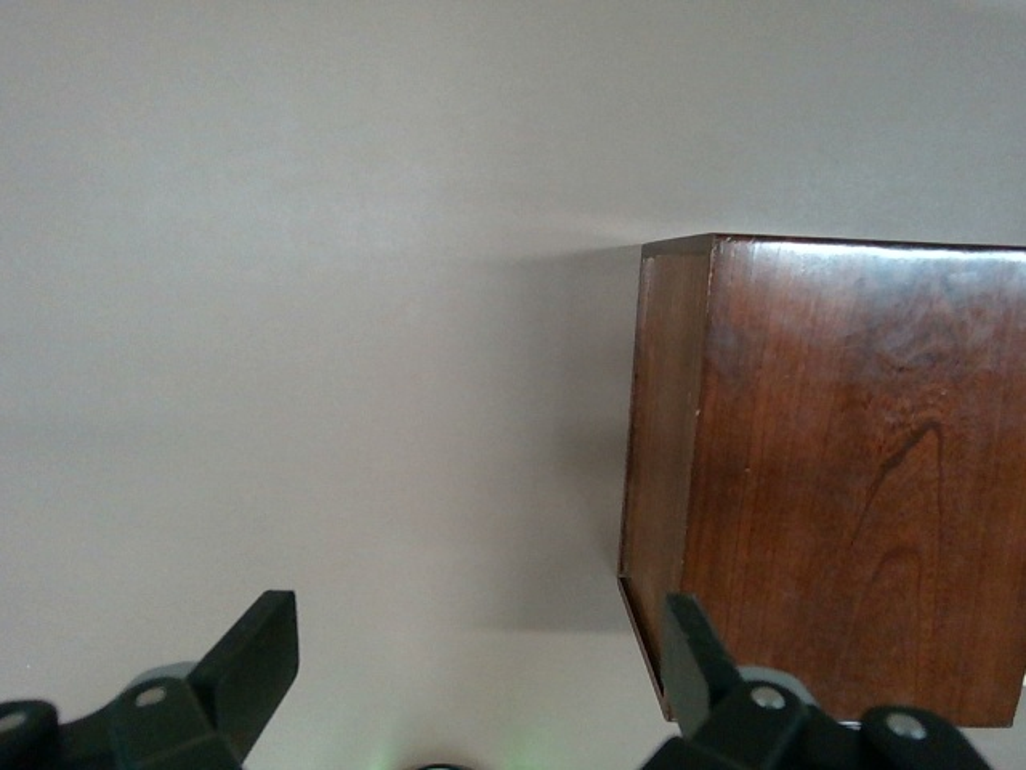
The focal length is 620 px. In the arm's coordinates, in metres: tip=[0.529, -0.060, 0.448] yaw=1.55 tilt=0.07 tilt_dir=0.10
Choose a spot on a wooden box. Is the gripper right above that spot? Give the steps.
Wooden box: pixel (828, 453)
Going straight down, the gripper lands at: (504, 381)
Offset right in the image ≈ 0.219 m
Offset up in the image ≈ -0.021 m
Image right, in the arm's axes = (cos(yaw), sin(yaw)) = (cos(1.55), sin(1.55)) = (0.021, 1.000)
Image up, in the arm's axes = (-sin(yaw), cos(yaw)) = (-1.000, 0.021)
Move = offset right × image right + offset up × image up = 0.219 × (0.021, 1.000) + (-0.021) × (-1.000, 0.021) = (0.026, 0.219) m
New position = tip + move = (0.529, -0.060) + (0.026, 0.219) = (0.555, 0.159) m
Distance to move = √(0.026² + 0.219²) = 0.221 m
Lined up (within 0.02 m)? 0.221 ≥ 0.02, so no
